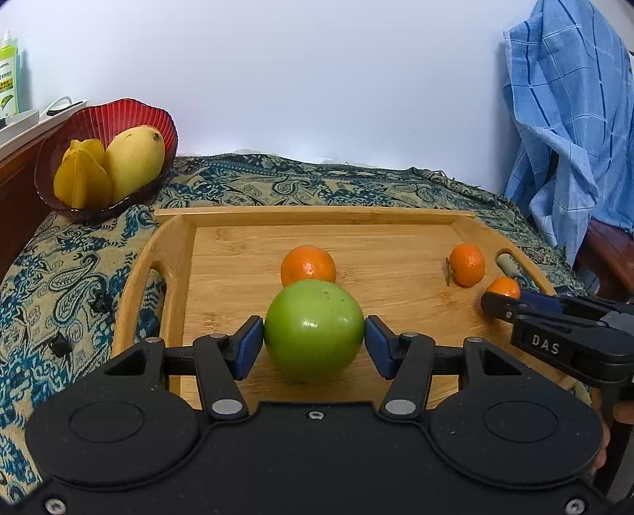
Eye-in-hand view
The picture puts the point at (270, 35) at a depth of 42.9 cm.
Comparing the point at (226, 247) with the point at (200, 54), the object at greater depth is the point at (200, 54).
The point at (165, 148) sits 34.9 cm from the camera.
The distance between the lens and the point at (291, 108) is 52.4 cm.
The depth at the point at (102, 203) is 28.6 cm.
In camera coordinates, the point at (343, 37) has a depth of 44.8 cm.
